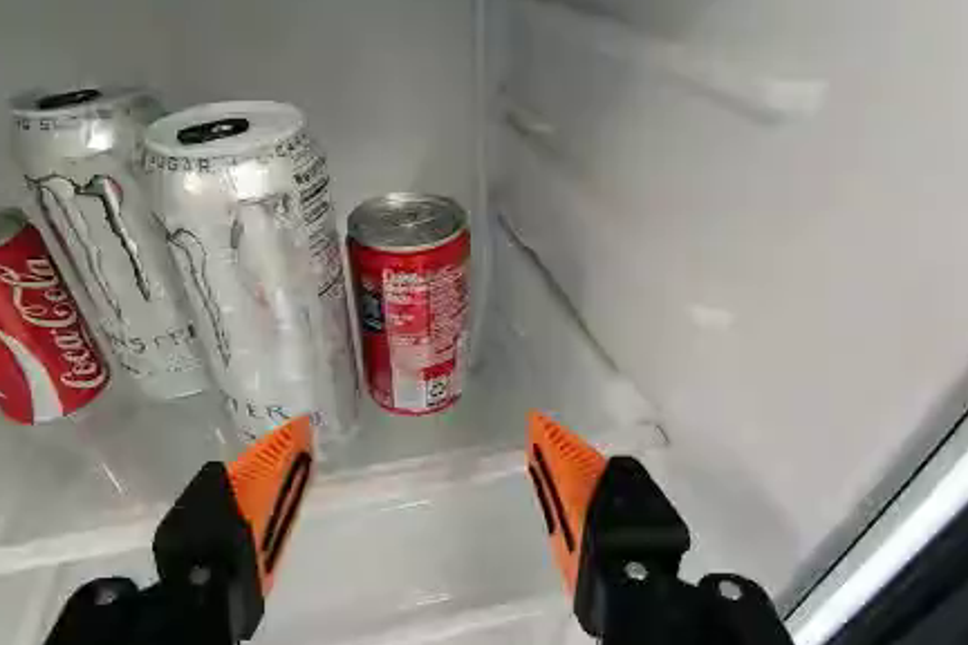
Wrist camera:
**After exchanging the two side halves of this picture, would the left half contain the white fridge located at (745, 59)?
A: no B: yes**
B

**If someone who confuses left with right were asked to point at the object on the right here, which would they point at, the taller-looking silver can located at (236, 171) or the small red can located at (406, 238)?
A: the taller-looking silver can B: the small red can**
A

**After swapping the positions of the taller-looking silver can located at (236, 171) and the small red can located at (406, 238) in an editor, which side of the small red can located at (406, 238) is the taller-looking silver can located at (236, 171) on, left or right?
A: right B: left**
A

